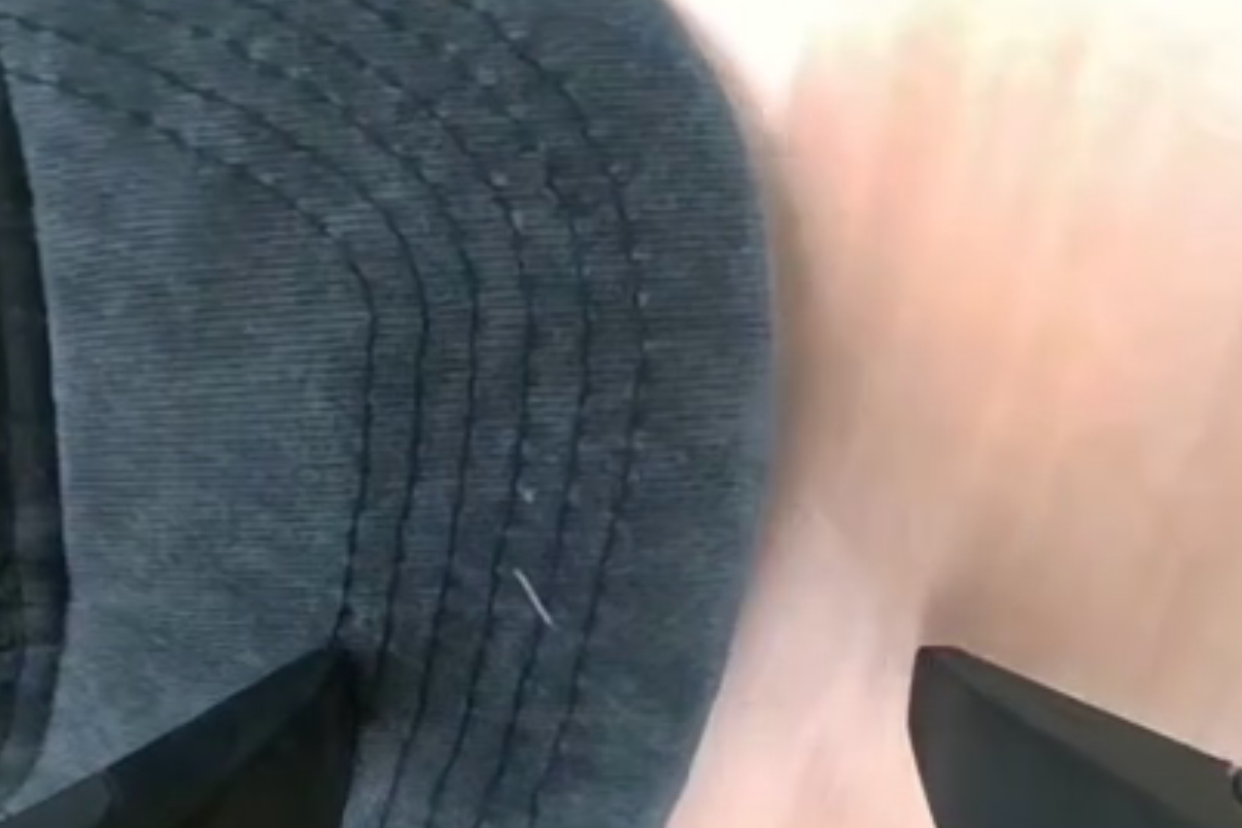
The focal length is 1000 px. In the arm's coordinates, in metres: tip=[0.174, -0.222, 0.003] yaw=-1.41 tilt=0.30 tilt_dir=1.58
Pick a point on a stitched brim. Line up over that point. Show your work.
Stitched brim: pixel (418, 363)
Where the gripper would land: (653, 676)
Offset right in the picture: about -0.026 m
Offset up in the picture: about 0.036 m
Picture right, in the arm's axes = (cos(yaw), sin(yaw)) = (cos(-1.41), sin(-1.41)) = (0.160, -0.987)
Picture up, in the arm's axes = (-sin(yaw), cos(yaw)) = (0.987, 0.160)
Move = offset right * picture right + offset up * picture up = -0.026 * (0.160, -0.987) + 0.036 * (0.987, 0.160) = (0.031, 0.031) m
Target = tip + move = (0.174, -0.222) + (0.031, 0.031) = (0.205, -0.191) m
Length of the move = sqrt(0.031^2 + 0.031^2) = 0.044 m
Lined up to begin with (within 0.02 m)? 0.044 >= 0.02, so no
